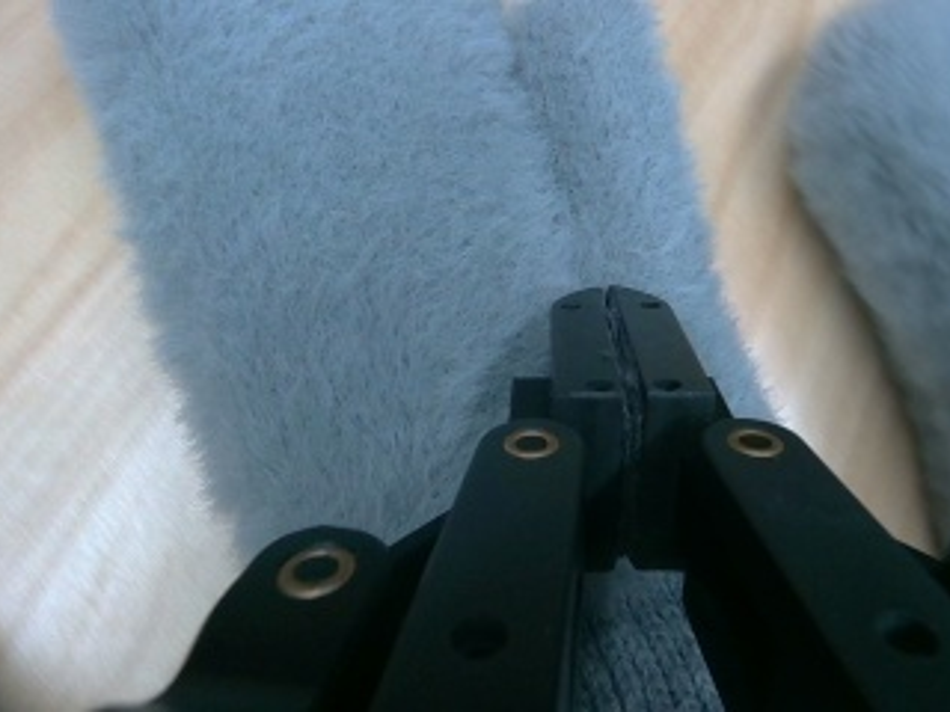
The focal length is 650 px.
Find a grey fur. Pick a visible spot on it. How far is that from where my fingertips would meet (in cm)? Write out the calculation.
Where the fingertips would meet: at (619, 393), depth ≈ 11.2 cm
Grey fur: at (402, 167), depth ≈ 11.7 cm
Forward = object depth − fingertip depth = 11.7 − 11.2 = 0.5 cm
Right of the fingertips ≈ -3.9 cm
Down from the fingertips ≈ -4.1 cm
Distance = √(forward² + right² + down²) = √(0.5² + (-3.9)² + (-4.1)²) = 5.7 cm
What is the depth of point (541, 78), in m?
0.128
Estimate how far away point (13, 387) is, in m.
0.113
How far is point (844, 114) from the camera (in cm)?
12.7
